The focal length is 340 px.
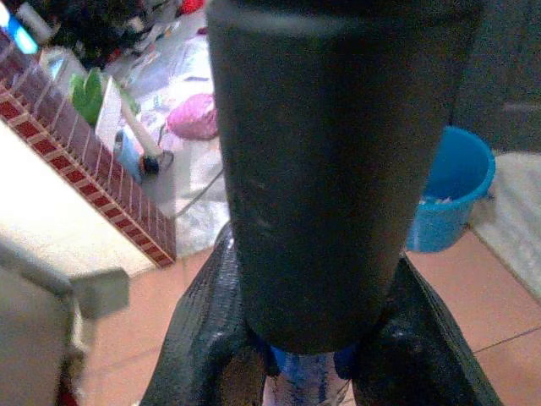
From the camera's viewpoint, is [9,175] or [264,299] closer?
[264,299]

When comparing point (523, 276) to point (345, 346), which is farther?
point (523, 276)

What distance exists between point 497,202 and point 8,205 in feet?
4.24

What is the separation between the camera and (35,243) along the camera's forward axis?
38.60 inches

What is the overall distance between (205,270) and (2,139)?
905 millimetres

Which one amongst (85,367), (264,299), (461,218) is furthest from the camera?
(85,367)

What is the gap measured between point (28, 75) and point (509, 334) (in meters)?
1.22

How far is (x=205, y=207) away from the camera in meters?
1.26

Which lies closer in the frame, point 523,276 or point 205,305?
point 205,305

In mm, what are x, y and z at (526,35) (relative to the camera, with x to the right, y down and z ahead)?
(592, -379, 794)

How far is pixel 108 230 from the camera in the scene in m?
1.00

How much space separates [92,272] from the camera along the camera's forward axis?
111.4 cm

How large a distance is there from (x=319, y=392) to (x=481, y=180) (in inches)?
33.08

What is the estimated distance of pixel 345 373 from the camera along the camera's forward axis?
0.07 meters

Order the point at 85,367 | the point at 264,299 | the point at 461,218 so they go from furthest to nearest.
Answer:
1. the point at 85,367
2. the point at 461,218
3. the point at 264,299

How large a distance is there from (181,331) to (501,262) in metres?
0.98

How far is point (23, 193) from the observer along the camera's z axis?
86.1cm

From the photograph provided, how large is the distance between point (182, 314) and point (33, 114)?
2.814ft

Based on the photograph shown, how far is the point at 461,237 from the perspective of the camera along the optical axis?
0.91m

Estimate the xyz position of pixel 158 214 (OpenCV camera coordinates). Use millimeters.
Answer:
(-385, 51, 1176)

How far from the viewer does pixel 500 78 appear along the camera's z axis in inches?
34.62

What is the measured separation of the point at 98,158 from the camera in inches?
36.53

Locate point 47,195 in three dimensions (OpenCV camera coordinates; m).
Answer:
(-0.575, -0.010, 0.880)
